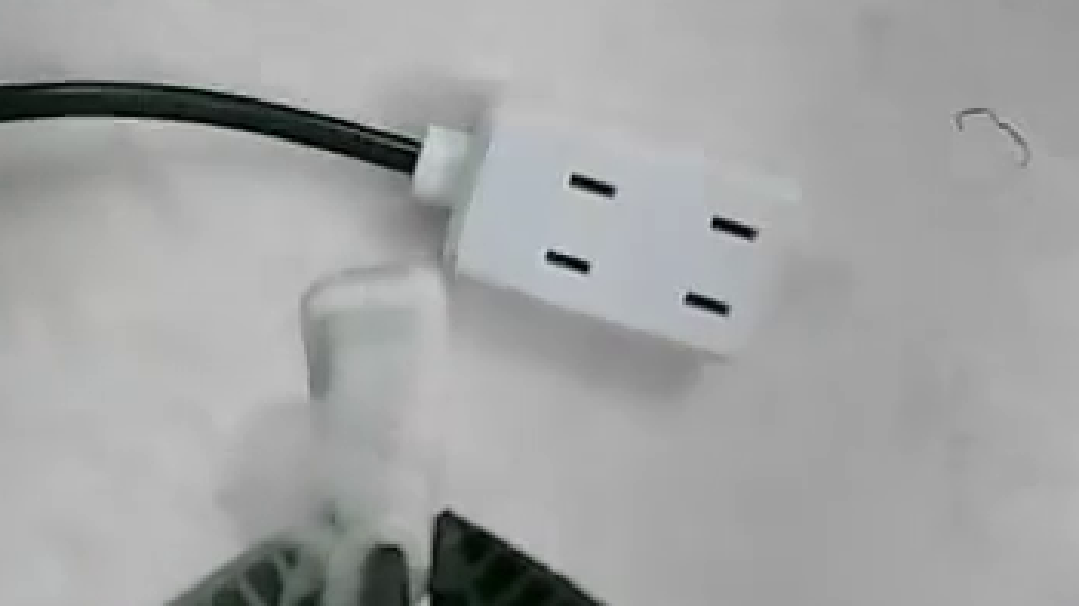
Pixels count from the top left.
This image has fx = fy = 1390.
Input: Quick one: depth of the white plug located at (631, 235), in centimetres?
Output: Depth: 22.2 centimetres.
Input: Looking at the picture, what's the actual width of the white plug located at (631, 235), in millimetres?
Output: 28 millimetres or so.
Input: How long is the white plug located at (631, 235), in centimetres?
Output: About 6.1 centimetres.
